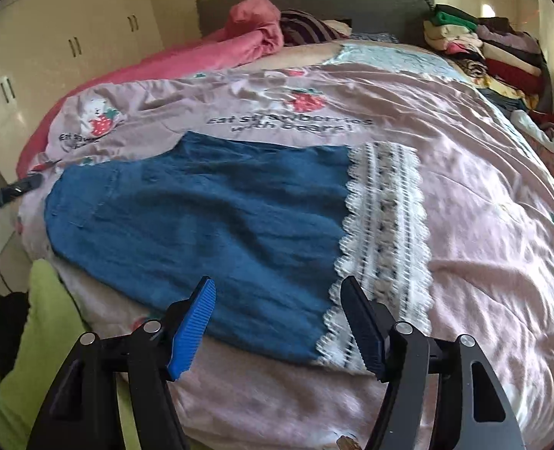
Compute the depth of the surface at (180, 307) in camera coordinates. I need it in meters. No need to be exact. Around 0.09 meters.
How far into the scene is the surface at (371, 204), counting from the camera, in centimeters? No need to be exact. Somewhere near 18 centimeters.
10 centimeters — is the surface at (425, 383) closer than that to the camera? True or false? true
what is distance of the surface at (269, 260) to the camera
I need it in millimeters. Close to 174 millimeters.
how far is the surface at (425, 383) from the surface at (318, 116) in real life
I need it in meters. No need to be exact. It's about 0.36 meters.
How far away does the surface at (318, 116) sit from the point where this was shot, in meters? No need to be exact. Roughly 0.34 meters.
